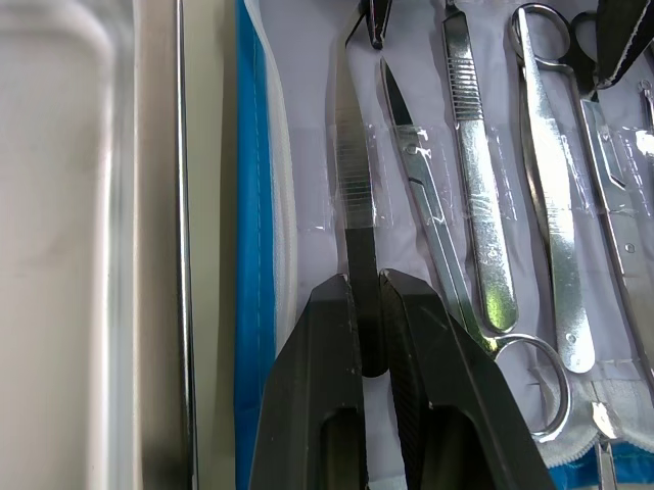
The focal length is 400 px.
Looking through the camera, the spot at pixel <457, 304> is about 11 centimeters away.
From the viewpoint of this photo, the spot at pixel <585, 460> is 10 centimeters away.
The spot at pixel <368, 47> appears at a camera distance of 13 centimeters.
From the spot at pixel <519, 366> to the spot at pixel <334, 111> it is 9 centimeters.
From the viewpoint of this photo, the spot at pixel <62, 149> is 11 centimeters away.
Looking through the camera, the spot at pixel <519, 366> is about 11 centimeters away.
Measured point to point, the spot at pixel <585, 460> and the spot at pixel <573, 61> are 12 centimeters apart.
